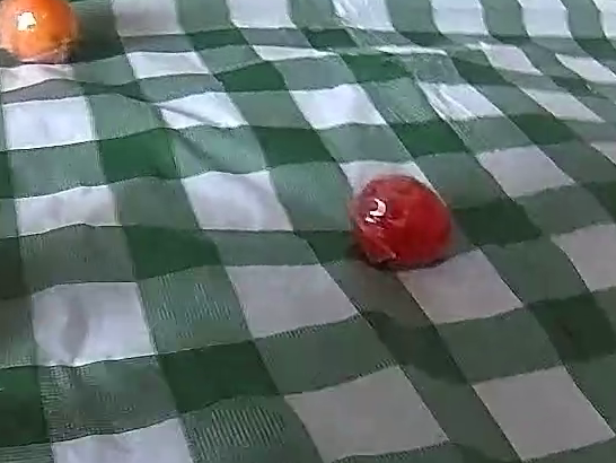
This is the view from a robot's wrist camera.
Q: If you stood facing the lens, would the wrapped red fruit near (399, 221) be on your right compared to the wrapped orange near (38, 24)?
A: No
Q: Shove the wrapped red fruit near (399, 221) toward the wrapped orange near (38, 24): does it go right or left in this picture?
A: Left
